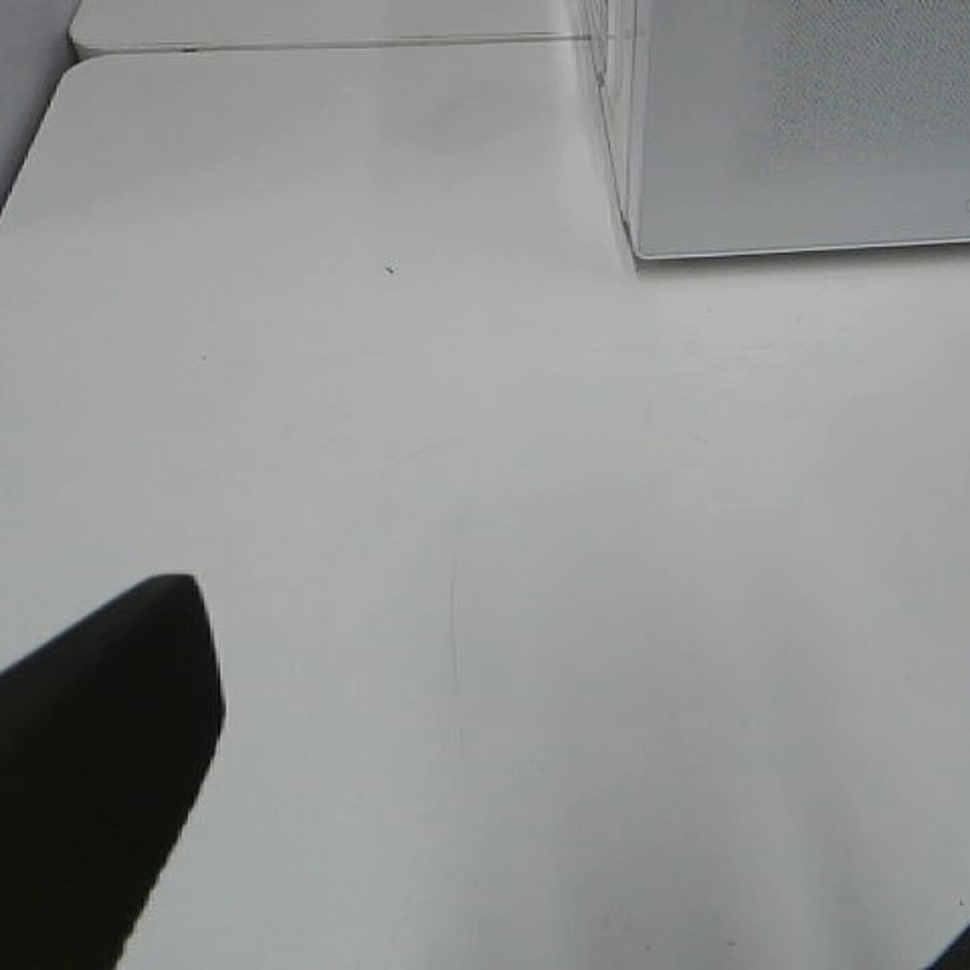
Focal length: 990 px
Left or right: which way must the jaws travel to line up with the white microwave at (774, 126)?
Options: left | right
right
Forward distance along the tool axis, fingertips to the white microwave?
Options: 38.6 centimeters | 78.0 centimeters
38.6 centimeters
